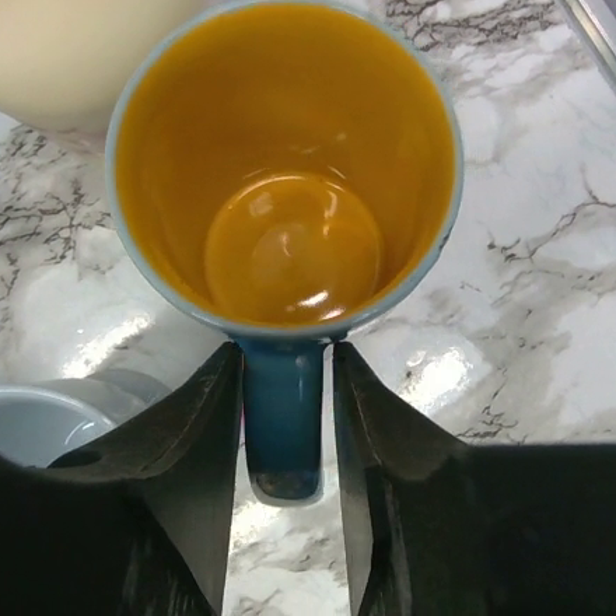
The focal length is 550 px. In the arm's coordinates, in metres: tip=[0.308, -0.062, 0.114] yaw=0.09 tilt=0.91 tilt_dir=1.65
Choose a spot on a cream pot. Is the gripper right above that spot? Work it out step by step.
Cream pot: pixel (41, 14)
Going straight down, the gripper lands at: (287, 355)
Error right in the image ≈ -0.055 m
Error up in the image ≈ 0.079 m
Image right, in the arm's axes = (cos(yaw), sin(yaw)) = (cos(0.09), sin(0.09)) = (0.996, 0.090)
Image up, in the arm's axes = (-sin(yaw), cos(yaw)) = (-0.090, 0.996)
Move = error right × image right + error up × image up = -0.055 × (0.996, 0.090) + 0.079 × (-0.090, 0.996) = (-0.062, 0.074) m
New position = tip + move = (0.308, -0.062) + (-0.062, 0.074) = (0.246, 0.012) m
Distance to move = √((-0.062)² + 0.074²) = 0.097 m
Lined up (within 0.02 m)? 0.097 ≥ 0.02, so no
